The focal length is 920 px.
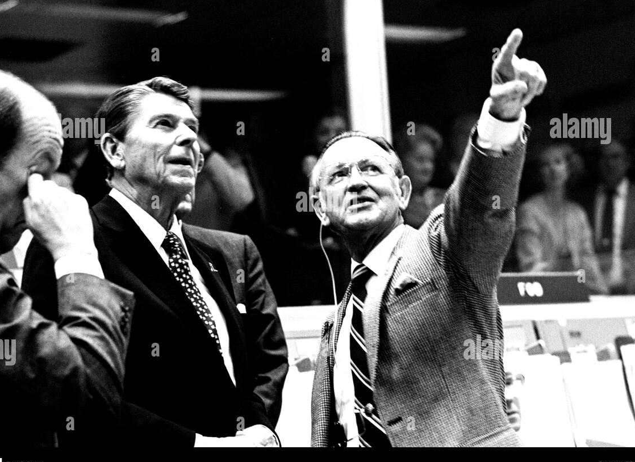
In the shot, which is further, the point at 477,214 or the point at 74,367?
the point at 477,214

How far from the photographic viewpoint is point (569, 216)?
5.06 m

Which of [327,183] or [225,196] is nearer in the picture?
[327,183]

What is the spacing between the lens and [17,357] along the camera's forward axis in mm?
1340

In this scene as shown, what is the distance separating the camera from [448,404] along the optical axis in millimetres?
1786

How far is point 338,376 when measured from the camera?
192cm

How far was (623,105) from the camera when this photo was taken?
19.3ft

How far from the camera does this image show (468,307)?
1.82m

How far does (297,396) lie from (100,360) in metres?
1.29

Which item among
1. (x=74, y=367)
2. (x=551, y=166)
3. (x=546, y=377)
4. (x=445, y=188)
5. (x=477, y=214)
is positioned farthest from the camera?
(x=551, y=166)

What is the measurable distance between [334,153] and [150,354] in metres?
0.60

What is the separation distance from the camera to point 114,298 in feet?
4.76

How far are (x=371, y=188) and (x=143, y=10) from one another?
2484mm

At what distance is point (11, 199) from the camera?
58.1 inches

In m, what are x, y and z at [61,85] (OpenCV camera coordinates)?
(-1.03, -0.58, 3.70)

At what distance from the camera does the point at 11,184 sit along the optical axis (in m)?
1.47

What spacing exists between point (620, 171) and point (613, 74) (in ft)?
3.03

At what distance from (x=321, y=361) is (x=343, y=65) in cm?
208

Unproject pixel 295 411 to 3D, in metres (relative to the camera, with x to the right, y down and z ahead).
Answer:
(-0.06, 0.51, 2.58)

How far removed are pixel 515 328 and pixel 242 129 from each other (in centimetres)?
158

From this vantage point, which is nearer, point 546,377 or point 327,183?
point 327,183

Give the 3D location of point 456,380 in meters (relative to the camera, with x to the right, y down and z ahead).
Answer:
(0.27, 0.29, 1.79)

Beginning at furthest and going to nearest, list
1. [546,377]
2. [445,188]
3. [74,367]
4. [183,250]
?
[445,188] > [546,377] > [183,250] > [74,367]
